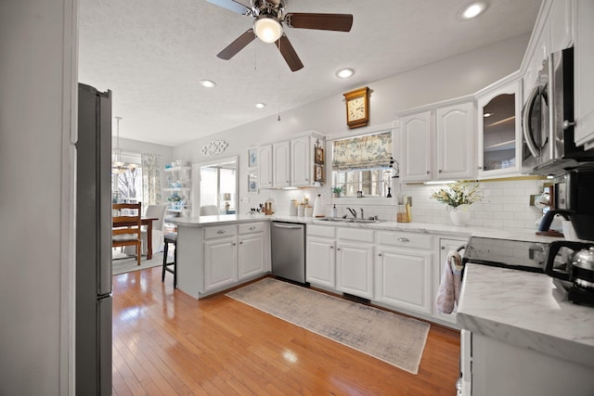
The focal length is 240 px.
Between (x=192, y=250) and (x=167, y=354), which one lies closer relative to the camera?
(x=167, y=354)

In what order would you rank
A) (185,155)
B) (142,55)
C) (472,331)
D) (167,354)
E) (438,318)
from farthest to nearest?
(185,155), (142,55), (438,318), (167,354), (472,331)

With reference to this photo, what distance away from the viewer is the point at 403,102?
9.45 ft

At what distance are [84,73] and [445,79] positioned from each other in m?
4.20

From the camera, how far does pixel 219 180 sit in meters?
6.37

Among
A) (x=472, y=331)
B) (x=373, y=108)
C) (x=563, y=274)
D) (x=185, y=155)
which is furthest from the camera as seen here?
(x=185, y=155)

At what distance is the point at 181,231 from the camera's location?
2.87 meters

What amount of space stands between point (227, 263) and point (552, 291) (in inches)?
107

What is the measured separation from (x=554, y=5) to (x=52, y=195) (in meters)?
2.33

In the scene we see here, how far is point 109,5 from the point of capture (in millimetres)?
1862

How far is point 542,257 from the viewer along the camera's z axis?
1.08 m

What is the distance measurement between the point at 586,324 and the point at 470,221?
7.23 feet

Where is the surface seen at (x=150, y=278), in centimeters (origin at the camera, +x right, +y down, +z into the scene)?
(-207, 115, 337)

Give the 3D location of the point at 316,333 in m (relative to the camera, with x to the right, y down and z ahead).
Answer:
(0.16, 1.16, 2.03)

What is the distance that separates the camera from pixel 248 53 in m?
2.51

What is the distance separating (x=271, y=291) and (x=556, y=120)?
9.10 feet

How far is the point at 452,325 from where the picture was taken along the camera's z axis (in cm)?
205

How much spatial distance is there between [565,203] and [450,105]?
182 centimetres

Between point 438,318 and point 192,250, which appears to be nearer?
point 438,318

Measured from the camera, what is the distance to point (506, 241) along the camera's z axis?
5.02 feet

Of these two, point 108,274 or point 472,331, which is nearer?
point 472,331

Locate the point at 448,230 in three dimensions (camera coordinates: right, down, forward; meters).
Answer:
(1.31, 0.28, 2.04)

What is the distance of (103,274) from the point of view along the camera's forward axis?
122 cm
